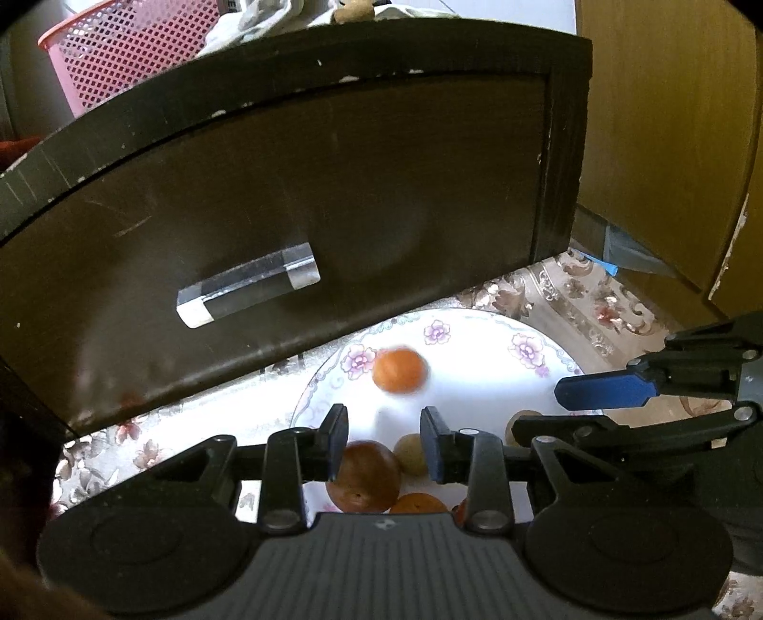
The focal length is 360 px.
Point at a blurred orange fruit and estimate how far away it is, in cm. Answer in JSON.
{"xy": [398, 370], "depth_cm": 22.0}
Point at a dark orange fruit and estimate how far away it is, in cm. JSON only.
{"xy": [365, 475], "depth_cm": 16.3}
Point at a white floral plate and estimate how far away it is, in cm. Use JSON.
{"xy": [482, 377], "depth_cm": 22.9}
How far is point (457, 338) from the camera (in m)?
0.240
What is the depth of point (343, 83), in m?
0.153
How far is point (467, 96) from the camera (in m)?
0.178
